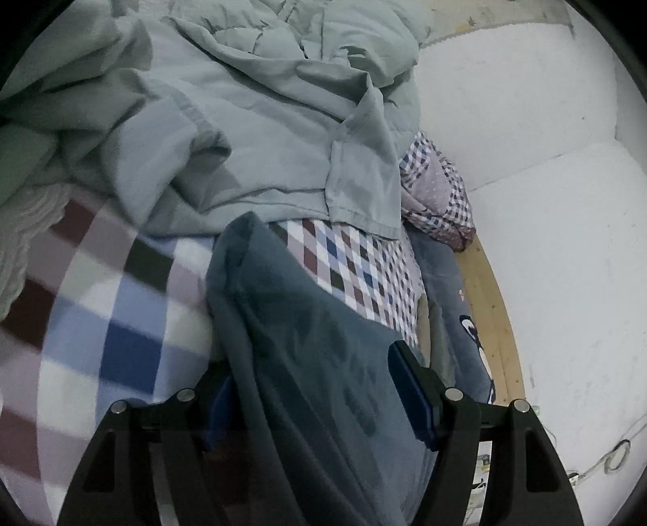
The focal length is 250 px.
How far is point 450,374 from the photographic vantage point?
2.079 ft

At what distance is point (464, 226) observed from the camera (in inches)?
41.32

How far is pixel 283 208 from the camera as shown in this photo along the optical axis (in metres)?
0.23

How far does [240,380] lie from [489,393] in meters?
1.03

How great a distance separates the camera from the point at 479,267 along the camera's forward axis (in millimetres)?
1204

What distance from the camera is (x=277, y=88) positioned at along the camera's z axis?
23.5cm

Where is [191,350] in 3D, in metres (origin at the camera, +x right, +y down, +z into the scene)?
(-0.057, 0.031, 0.098)

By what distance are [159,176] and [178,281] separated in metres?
0.05

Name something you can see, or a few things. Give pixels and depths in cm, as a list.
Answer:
- checked bed [356,259]: 37.8 cm

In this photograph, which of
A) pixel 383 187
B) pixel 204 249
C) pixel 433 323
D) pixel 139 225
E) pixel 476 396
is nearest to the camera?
pixel 139 225

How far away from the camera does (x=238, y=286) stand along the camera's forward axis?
0.12 meters

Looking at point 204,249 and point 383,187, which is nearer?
point 204,249

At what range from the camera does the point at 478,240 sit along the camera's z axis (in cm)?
125.7

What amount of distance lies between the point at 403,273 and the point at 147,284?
638 millimetres

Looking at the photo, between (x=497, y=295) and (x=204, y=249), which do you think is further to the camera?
(x=497, y=295)

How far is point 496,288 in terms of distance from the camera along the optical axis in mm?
1105

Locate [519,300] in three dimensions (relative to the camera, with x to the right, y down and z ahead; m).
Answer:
(1.106, 0.108, 1.039)

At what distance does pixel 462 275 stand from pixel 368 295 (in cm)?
116.8
